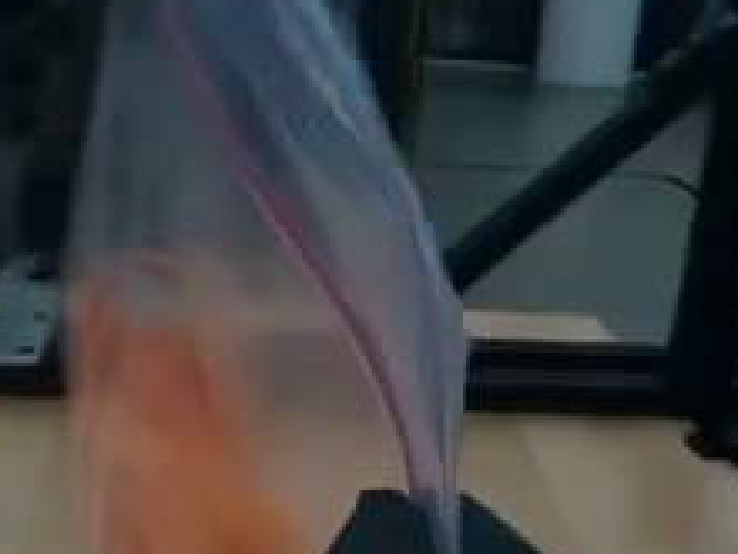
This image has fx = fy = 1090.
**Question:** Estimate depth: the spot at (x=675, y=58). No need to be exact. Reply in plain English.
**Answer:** Depth: 0.61 m.

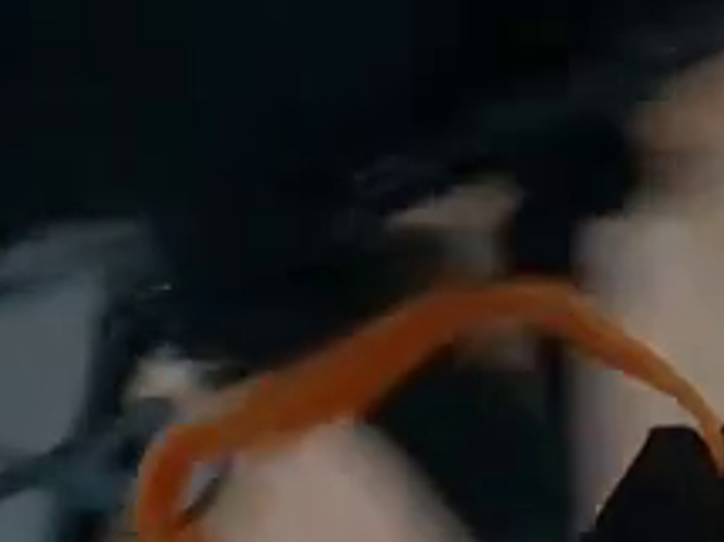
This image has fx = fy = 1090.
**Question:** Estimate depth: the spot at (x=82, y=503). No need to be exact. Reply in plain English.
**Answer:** Depth: 0.60 m.

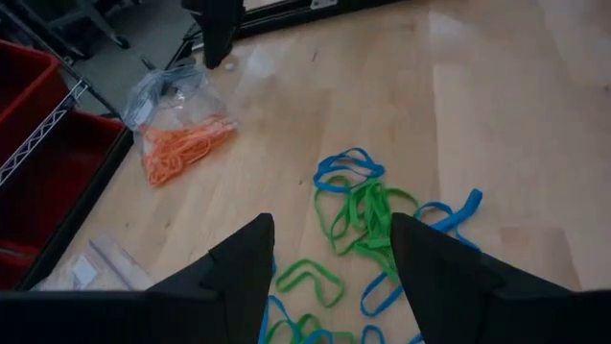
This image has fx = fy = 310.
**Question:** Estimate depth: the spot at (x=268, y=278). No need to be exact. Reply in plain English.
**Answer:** Depth: 0.10 m.

